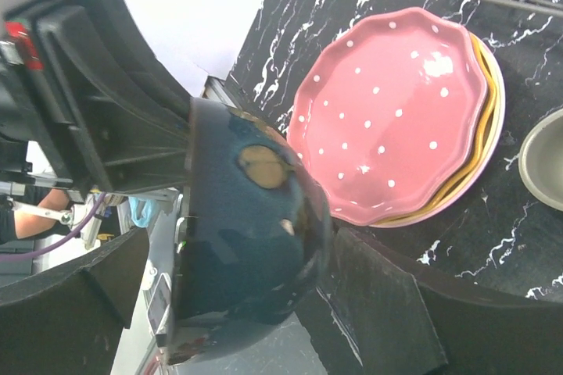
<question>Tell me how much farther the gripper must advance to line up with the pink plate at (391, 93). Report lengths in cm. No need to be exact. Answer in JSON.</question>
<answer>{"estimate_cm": 18}</answer>
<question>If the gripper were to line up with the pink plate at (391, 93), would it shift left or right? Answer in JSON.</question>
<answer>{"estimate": "right"}</answer>
